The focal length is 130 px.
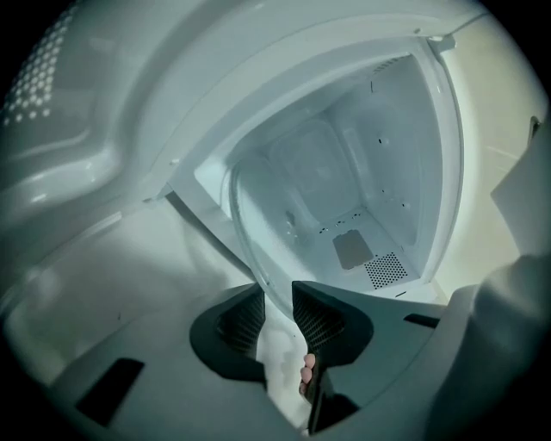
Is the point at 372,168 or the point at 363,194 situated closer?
the point at 372,168

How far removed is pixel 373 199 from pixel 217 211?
33.7cm

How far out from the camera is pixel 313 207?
1.204ft

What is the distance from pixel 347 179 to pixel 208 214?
1.115ft

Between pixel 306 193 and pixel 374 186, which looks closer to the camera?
pixel 374 186

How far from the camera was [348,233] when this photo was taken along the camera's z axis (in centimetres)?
30.9

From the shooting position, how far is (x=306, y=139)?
27.9 cm

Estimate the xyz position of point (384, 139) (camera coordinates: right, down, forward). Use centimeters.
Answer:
(16.8, -12.6, 14.8)

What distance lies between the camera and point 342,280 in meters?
0.228

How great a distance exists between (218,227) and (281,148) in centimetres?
26.9

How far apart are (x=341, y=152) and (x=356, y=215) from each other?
0.176 metres

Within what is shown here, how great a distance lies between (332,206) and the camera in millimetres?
358

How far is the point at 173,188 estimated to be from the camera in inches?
3.52

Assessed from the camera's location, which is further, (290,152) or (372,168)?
(290,152)

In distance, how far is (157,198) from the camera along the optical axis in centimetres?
8.8

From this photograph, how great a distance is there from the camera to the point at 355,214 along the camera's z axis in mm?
341

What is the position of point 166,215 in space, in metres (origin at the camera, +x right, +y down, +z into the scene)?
(-0.102, -0.004, 0.099)
